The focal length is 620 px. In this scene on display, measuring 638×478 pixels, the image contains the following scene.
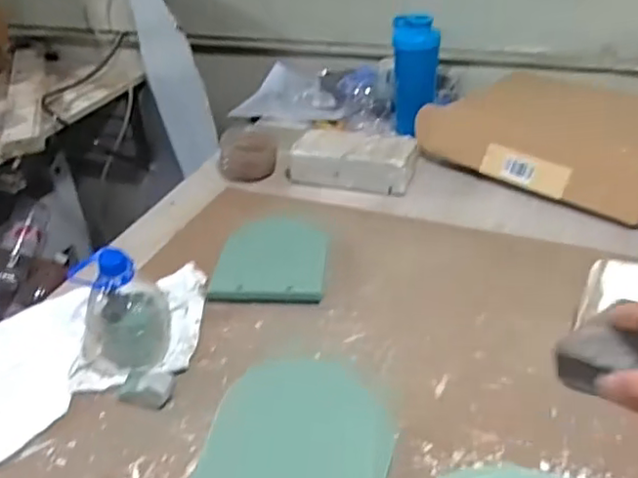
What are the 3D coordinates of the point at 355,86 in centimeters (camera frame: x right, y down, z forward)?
(7.8, -33.0, 135.2)

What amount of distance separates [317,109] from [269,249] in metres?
0.655

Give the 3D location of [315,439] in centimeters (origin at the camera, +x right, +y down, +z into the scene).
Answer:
(-0.3, 17.6, 54.7)

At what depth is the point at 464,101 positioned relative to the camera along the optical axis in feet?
3.638

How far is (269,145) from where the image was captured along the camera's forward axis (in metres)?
1.131

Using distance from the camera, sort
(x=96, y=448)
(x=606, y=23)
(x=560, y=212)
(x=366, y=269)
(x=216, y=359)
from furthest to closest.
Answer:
(x=606, y=23)
(x=560, y=212)
(x=366, y=269)
(x=216, y=359)
(x=96, y=448)

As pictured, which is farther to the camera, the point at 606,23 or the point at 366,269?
the point at 606,23

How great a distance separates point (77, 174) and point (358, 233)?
135.8cm

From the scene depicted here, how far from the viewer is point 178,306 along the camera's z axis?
2.585ft

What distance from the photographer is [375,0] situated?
1.684m

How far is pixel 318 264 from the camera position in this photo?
82.1 centimetres

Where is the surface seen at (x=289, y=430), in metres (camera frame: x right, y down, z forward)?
(-0.026, 0.170, 0.554)

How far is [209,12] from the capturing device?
5.369 ft

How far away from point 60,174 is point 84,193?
96 millimetres

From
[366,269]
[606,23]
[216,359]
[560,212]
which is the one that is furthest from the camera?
[606,23]

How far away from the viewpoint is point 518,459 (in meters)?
0.613

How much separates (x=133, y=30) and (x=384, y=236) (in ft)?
3.655

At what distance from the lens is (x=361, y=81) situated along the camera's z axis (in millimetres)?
1349

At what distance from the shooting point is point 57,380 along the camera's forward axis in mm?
700

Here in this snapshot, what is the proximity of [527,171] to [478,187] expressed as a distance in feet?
0.267

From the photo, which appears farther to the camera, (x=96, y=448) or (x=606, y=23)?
(x=606, y=23)

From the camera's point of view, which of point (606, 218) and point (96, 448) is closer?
point (96, 448)

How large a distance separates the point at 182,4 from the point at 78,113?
0.386 m
